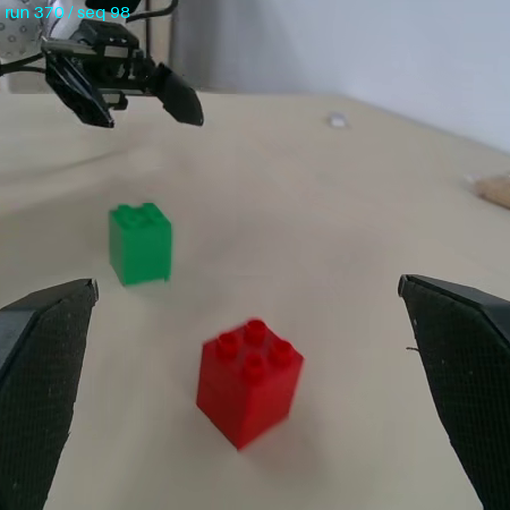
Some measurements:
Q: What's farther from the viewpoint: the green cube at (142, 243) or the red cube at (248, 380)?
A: The green cube
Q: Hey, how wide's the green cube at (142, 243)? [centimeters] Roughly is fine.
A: 4 cm
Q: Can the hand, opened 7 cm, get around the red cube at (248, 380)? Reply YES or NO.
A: YES
